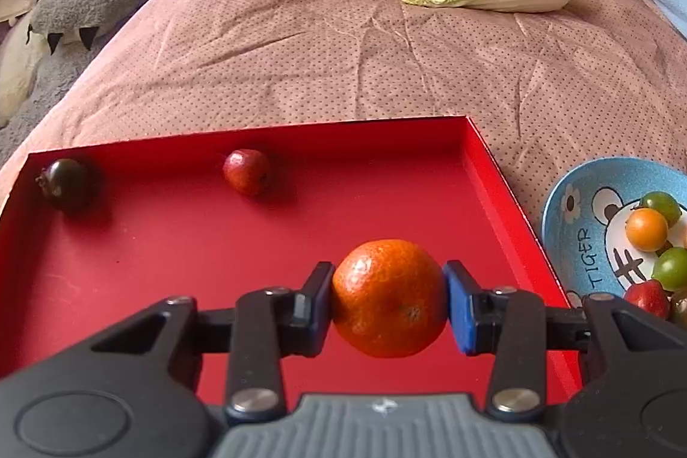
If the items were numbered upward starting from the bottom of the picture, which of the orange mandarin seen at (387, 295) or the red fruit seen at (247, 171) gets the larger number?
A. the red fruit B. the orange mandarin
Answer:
A.
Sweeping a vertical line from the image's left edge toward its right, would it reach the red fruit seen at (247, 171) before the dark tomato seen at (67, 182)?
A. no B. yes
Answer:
A.
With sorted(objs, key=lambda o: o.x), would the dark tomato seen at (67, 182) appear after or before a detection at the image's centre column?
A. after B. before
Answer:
B.
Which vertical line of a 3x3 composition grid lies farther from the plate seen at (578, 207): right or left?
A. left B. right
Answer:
A.
